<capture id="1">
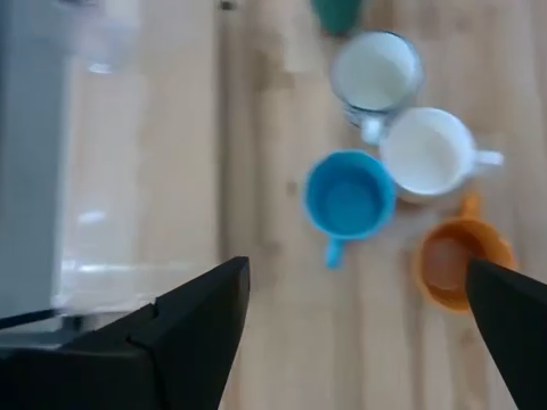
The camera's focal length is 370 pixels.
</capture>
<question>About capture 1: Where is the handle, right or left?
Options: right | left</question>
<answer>right</answer>
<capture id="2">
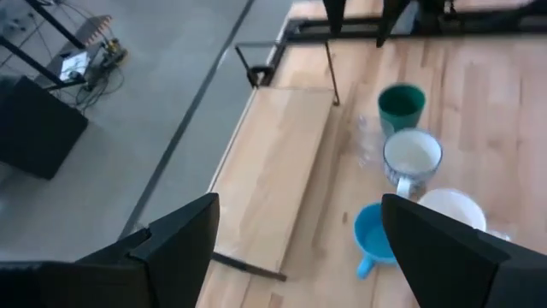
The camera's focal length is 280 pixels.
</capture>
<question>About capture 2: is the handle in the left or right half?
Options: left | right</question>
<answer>right</answer>
